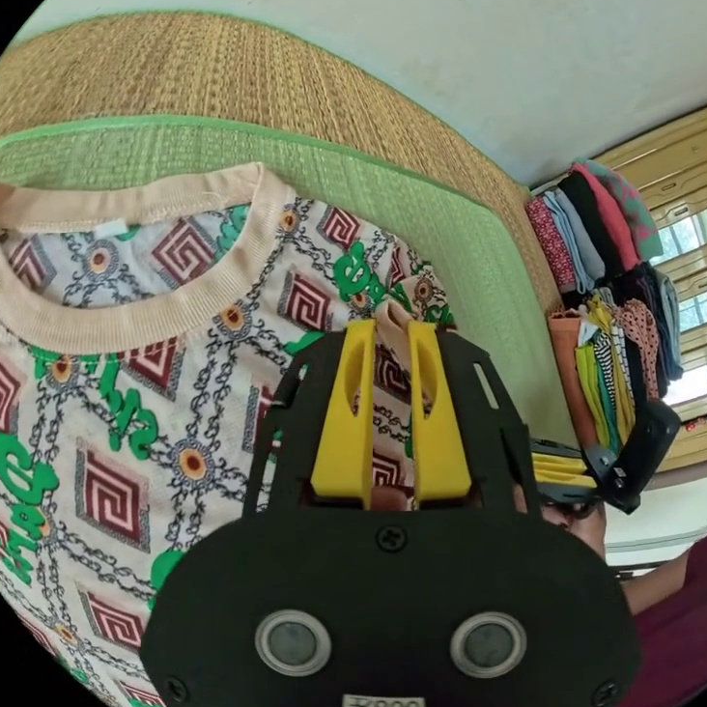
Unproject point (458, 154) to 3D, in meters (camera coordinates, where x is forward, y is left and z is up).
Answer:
(0.448, -0.210, 0.421)

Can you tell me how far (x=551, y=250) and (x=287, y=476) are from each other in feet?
3.075

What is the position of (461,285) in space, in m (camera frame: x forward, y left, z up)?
(0.305, -0.130, 0.083)

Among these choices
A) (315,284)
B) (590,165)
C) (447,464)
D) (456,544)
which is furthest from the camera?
(590,165)

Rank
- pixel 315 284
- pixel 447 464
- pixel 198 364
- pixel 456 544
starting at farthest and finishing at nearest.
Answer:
pixel 315 284, pixel 198 364, pixel 447 464, pixel 456 544

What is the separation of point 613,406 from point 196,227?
2.390 feet

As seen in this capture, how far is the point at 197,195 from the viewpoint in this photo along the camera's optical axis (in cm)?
14.0

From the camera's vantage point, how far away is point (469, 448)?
6.8cm

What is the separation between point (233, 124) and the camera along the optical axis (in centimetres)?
16.3

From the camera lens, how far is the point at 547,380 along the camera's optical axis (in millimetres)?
428

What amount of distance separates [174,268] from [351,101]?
1.062 feet

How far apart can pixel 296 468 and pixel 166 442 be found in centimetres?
9.2

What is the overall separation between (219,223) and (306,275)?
0.068 m

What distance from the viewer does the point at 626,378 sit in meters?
0.378

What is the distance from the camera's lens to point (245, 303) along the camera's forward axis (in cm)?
15.1

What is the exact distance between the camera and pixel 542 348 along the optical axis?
0.443 m

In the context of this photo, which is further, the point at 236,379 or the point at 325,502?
the point at 236,379

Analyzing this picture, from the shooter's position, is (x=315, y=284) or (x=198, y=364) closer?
(x=198, y=364)

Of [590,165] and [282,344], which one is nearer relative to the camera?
[282,344]

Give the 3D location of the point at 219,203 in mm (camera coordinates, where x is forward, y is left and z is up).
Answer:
(149, 89, 94)

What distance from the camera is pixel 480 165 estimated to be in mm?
518

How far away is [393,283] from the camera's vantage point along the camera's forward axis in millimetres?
232

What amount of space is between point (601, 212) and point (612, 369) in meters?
0.521
